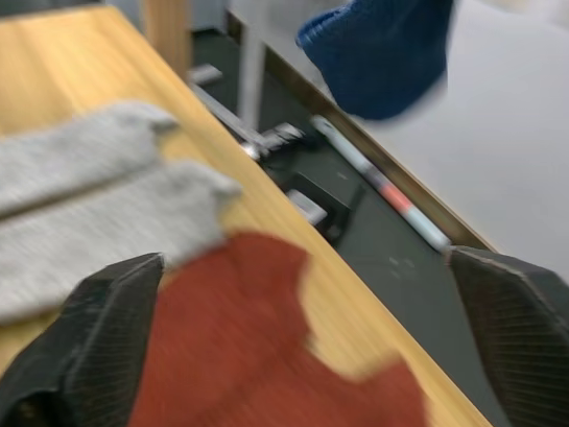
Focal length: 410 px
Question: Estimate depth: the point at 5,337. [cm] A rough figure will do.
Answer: 23 cm

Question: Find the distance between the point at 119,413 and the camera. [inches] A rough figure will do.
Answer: 3 in

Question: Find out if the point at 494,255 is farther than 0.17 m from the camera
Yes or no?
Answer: no

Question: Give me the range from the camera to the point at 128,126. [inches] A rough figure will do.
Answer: 13 in

